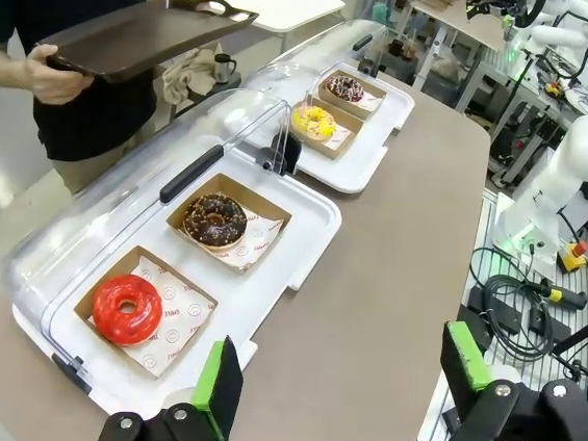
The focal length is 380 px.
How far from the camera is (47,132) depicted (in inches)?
28.41

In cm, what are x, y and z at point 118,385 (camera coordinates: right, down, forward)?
(-20.9, 19.2, 38.3)

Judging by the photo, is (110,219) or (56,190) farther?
(56,190)

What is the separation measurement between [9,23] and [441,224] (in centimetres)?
91.2

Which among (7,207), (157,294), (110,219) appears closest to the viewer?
(110,219)

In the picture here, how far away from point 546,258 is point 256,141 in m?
0.83

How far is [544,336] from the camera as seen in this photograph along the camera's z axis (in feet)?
2.37

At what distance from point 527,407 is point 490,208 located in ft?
3.49

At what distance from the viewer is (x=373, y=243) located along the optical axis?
0.62 m

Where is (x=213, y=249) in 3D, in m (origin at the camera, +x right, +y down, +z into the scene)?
(-0.113, 0.040, 0.524)

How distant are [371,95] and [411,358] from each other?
0.66 meters

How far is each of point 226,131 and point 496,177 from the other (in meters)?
2.56

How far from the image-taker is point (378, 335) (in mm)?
519

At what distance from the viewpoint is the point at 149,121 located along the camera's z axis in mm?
923

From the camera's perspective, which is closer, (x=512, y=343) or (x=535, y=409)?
(x=535, y=409)

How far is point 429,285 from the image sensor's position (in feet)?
1.95

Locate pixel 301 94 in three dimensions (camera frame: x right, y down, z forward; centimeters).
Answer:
(1.0, -19.4, 55.7)

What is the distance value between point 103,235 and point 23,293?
0.318 ft

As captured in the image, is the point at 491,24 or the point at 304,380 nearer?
the point at 304,380

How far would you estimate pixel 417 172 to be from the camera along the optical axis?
77.3 cm

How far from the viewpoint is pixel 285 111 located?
512 mm

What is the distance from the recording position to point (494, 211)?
100.1 centimetres

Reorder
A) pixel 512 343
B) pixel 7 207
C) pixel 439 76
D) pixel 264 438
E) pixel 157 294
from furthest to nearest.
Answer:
1. pixel 439 76
2. pixel 7 207
3. pixel 512 343
4. pixel 157 294
5. pixel 264 438
